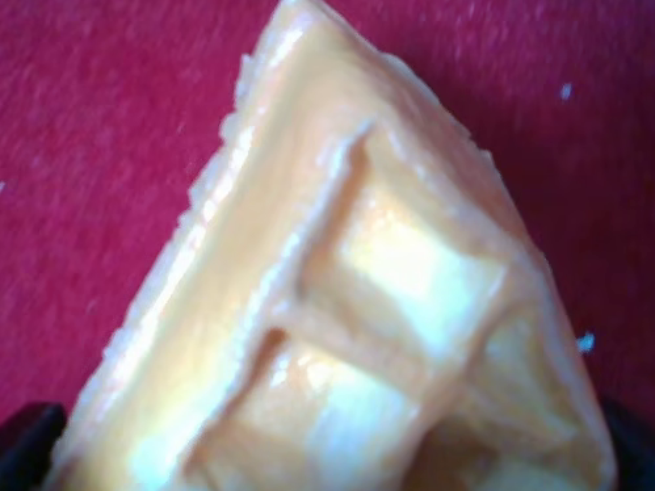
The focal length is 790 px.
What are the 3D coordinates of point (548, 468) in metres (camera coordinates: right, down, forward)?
(0.024, 0.024, 0.089)

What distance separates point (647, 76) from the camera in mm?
152

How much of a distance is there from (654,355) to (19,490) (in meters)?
0.131

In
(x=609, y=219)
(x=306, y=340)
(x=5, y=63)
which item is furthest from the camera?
(x=609, y=219)

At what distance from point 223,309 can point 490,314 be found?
0.091 feet

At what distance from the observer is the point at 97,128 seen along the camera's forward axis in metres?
0.142

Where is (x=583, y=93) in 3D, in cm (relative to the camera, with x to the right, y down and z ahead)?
(4.7, -2.8, 15.1)

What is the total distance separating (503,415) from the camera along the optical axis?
8.6cm

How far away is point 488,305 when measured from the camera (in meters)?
0.083

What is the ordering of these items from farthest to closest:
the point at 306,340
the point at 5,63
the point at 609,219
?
the point at 609,219 → the point at 5,63 → the point at 306,340

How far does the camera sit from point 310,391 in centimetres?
8.2

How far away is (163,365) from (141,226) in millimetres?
67

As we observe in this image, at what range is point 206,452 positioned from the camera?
8.0 cm

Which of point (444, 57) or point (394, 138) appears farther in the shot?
point (444, 57)

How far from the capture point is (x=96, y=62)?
0.139 metres

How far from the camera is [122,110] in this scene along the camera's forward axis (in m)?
0.142

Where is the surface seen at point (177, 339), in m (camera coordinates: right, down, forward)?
(-0.016, 0.010, 0.086)

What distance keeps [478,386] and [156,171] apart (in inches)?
3.23

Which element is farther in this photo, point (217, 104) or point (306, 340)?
point (217, 104)

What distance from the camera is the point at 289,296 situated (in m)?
0.080

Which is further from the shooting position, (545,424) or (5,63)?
(5,63)

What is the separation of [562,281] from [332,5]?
2.78 inches

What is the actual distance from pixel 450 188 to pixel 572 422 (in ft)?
0.096
